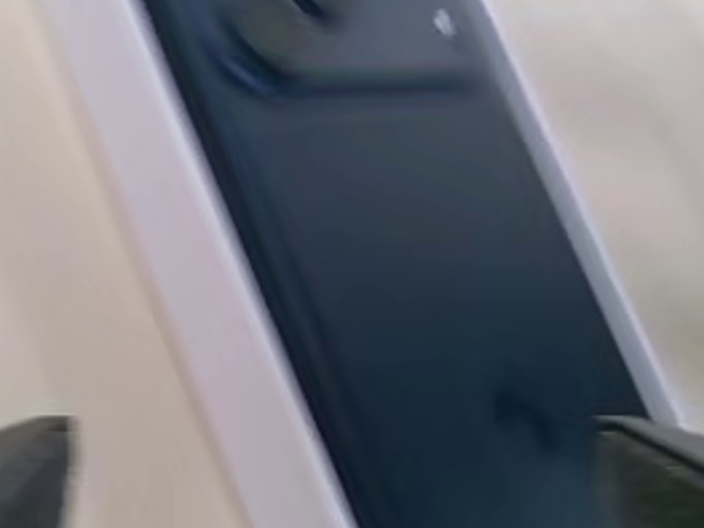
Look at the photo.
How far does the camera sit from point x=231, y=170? Around 158 millimetres.
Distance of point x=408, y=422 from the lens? Around 159 millimetres.
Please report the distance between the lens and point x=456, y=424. Around 165 millimetres.
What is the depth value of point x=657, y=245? Around 265 millimetres.
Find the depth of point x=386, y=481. Around 151 millimetres.
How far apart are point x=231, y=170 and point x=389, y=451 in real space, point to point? Around 47 millimetres.
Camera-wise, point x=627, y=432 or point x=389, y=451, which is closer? Point x=627, y=432.
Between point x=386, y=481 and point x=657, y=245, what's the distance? Around 138 millimetres.
